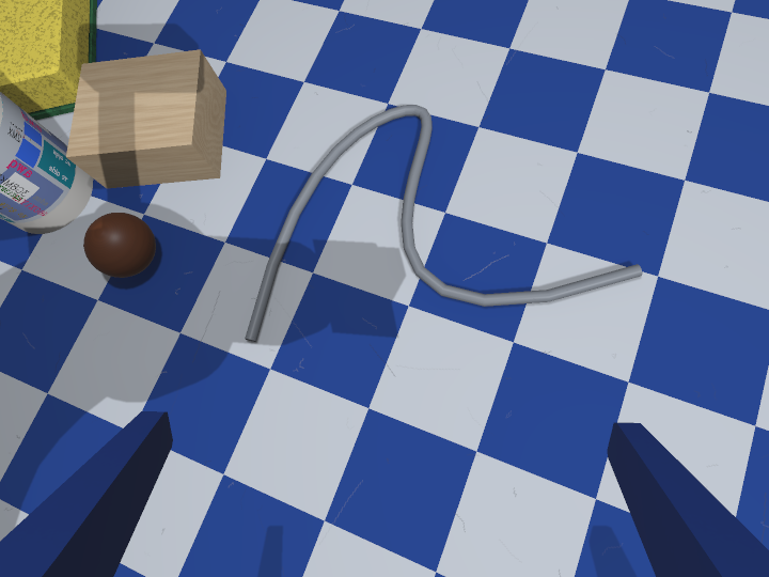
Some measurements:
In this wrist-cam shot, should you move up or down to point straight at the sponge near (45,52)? Direction: up.
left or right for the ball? That's left.
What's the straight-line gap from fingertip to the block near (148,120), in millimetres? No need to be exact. About 221mm from the block near (148,120).
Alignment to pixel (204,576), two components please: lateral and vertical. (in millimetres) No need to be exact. Go 80mm left and 129mm down.
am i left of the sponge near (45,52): No.
